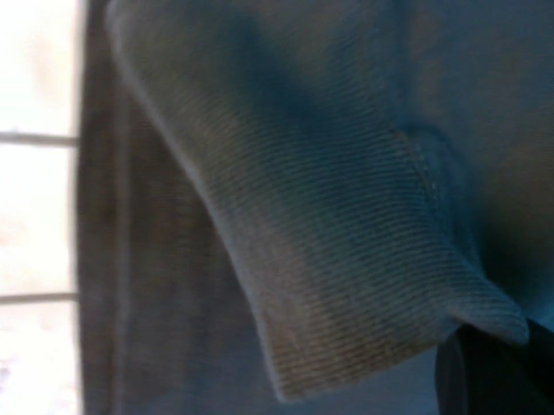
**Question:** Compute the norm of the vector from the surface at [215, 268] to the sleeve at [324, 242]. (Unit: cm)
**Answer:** They're about 3.6 cm apart.

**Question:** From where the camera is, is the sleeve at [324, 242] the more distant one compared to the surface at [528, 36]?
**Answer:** no

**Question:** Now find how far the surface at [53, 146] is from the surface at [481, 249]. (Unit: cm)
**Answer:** Roughly 10.4 cm in a straight line.

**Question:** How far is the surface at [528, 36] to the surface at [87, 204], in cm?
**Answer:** Best guess: 10.9 cm.

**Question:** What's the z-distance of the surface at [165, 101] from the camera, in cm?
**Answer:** It's about 10.8 cm away.

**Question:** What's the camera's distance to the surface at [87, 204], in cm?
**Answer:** Maybe 11.9 cm.

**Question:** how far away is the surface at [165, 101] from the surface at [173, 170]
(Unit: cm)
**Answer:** Somewhere around 1.8 cm.

